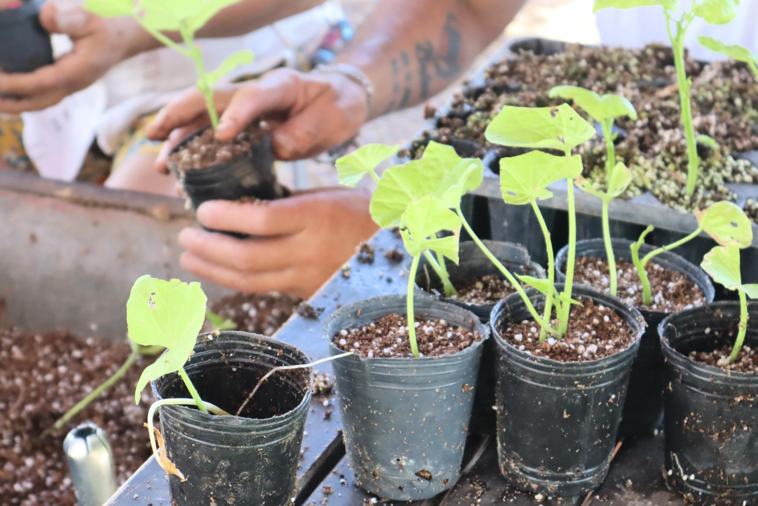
From the viewpoint of this photo, the seedling with two leaves @ (536, 182) is 26 inches away.
Relative to the camera, the white seedling root @ (286, 368) sits at a depth of 27 inches.
At its longest, the seedling with two leaves @ (536, 182) measures roughly 5 inches.
